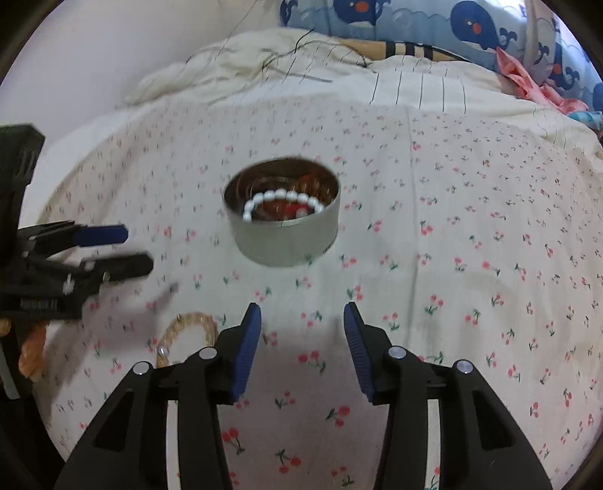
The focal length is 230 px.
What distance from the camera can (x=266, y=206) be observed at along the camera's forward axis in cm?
18.9

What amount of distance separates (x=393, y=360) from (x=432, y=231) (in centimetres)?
14.2

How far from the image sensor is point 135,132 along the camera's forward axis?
346 millimetres

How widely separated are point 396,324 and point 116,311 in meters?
0.256

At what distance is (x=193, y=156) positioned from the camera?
31.3 cm

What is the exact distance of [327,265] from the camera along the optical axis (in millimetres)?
181

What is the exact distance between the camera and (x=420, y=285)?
14.9cm

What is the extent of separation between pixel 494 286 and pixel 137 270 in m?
0.256

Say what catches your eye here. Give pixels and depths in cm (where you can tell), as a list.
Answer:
- bedsheet (452, 245): 16.2 cm
- pale gold bracelet (189, 327)
- round metal tin (286, 233): 16.2 cm
- white bead bracelet (282, 200)

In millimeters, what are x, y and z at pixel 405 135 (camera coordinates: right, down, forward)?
(148, -167, 278)

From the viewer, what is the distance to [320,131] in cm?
32.2

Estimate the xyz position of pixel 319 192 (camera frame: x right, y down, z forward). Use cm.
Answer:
(1.5, -5.5, 20.4)

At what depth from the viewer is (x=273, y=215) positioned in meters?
0.180

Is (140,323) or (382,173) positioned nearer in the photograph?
(140,323)

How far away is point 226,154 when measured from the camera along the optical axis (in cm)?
30.2

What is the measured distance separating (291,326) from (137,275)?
0.367ft

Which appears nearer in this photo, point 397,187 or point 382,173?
point 397,187
